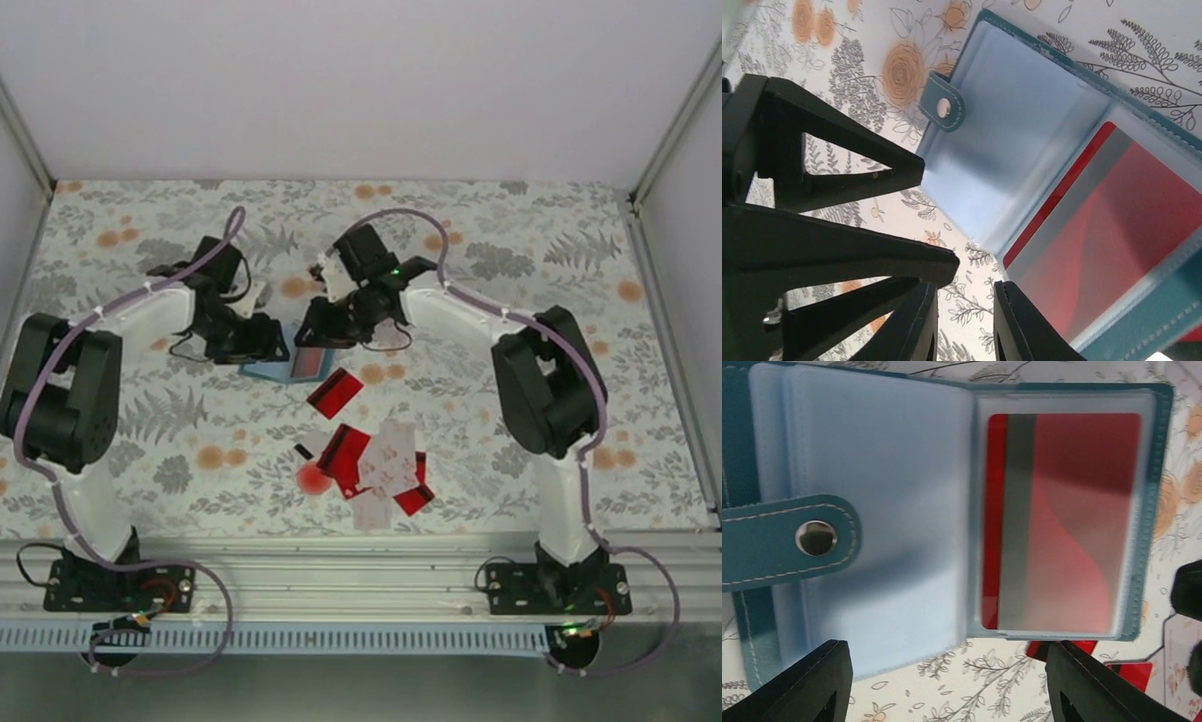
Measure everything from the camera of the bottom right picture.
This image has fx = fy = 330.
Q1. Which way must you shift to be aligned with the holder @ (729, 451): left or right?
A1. Left!

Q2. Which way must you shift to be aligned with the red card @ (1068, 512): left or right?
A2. Right!

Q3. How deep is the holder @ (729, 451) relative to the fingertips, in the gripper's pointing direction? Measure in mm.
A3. 15 millimeters from the fingertips.

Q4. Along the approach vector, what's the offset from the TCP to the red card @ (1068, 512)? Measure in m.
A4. Approx. 0.05 meters.

